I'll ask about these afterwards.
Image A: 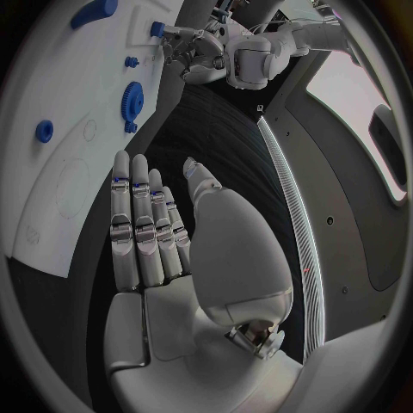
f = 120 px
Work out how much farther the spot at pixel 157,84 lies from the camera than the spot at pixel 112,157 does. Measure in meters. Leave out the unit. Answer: 0.046
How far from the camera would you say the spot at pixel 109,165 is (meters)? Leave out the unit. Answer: 0.166
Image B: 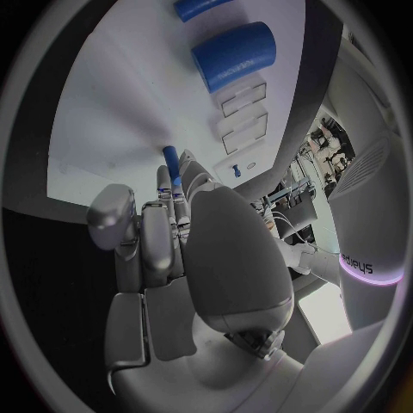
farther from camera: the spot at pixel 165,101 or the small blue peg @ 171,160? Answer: small blue peg @ 171,160
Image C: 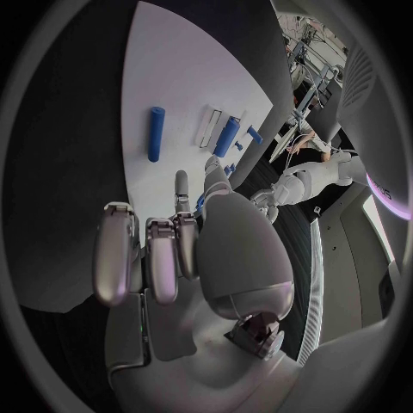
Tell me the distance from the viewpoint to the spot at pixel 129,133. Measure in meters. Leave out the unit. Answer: 0.092
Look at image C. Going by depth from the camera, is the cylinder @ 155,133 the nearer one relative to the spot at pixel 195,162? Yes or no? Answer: Yes
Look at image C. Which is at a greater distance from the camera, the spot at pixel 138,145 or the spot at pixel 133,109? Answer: spot at pixel 138,145
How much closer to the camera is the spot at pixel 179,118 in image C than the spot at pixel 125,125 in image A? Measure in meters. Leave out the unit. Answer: 0.045
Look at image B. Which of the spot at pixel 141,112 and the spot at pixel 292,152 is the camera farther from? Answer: spot at pixel 292,152
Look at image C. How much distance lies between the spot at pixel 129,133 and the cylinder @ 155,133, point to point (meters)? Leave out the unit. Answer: 0.027
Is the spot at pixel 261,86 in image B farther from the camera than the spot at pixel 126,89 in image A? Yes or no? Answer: No
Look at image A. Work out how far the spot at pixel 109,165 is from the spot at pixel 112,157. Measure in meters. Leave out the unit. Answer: 0.013
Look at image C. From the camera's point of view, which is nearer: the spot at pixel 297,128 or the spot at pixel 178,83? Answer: spot at pixel 178,83
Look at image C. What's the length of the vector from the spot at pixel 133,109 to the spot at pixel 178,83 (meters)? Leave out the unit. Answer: 0.049
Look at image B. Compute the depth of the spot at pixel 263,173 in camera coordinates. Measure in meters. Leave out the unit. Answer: 0.345
